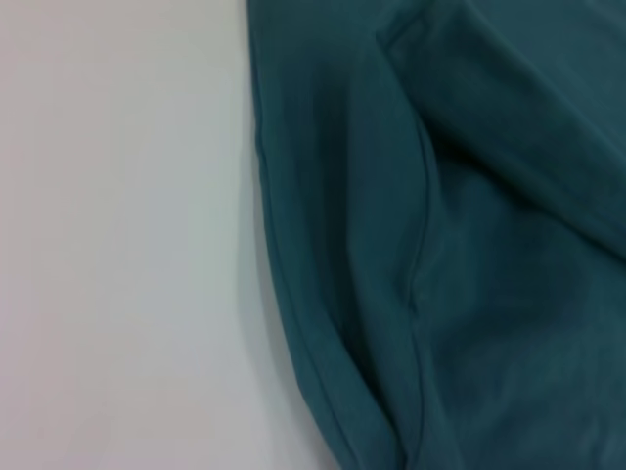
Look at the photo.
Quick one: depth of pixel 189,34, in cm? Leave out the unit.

26.1

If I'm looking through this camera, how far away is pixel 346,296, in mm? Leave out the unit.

228

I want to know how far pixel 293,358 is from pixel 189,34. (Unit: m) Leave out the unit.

0.148

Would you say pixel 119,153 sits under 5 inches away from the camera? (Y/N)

N.

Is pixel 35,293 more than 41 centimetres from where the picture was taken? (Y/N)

N.

